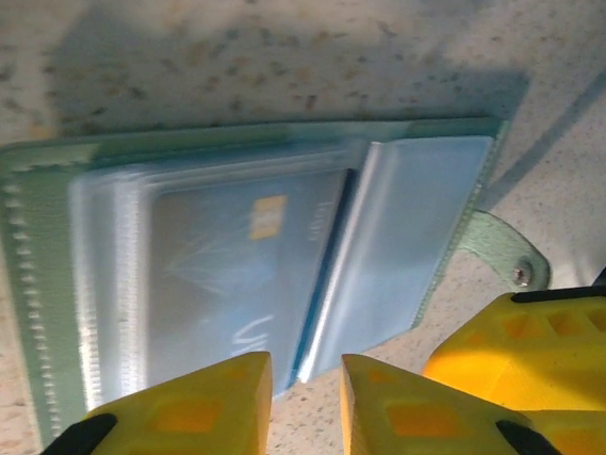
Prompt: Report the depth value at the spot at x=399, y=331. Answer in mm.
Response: 190 mm.

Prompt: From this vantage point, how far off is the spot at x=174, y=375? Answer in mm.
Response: 106 mm.

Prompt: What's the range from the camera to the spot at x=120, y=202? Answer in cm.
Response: 7.3 cm.

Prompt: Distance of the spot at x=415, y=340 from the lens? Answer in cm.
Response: 23.4 cm.

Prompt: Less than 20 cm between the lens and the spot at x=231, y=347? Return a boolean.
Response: True

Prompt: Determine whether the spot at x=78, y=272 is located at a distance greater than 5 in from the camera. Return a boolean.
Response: False

